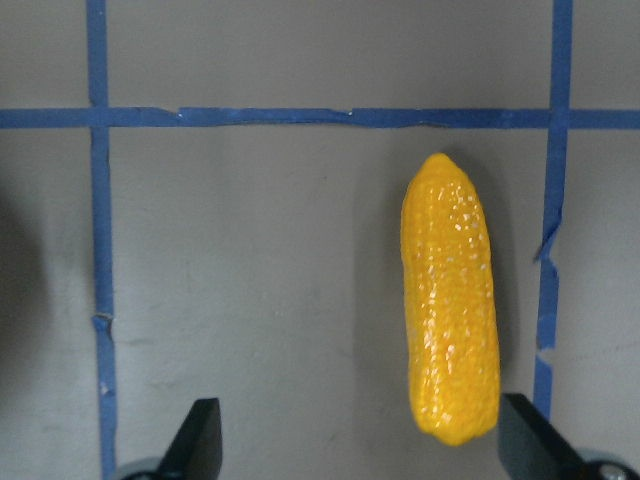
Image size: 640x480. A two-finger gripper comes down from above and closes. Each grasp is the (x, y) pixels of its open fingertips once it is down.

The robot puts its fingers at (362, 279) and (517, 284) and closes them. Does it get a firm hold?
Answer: Yes

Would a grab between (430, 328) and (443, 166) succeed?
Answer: No

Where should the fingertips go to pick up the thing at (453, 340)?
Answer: [[380, 295], [499, 289]]

